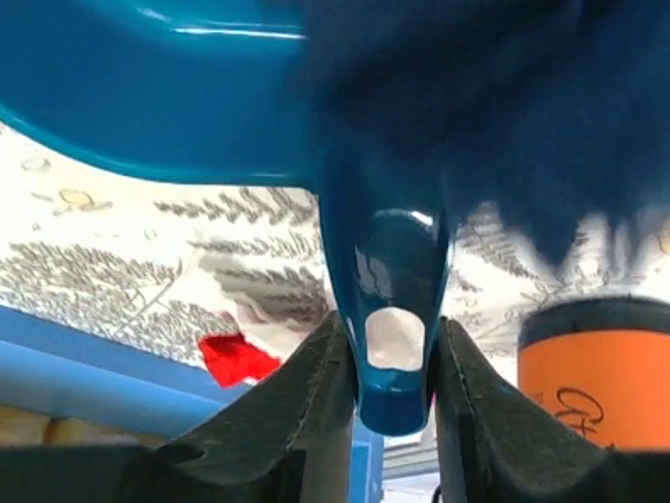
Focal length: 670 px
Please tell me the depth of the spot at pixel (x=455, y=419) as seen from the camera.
about 8.6 cm
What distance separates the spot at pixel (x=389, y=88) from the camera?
about 9.6 cm
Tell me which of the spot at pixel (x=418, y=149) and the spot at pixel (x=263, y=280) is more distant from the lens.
the spot at pixel (x=263, y=280)
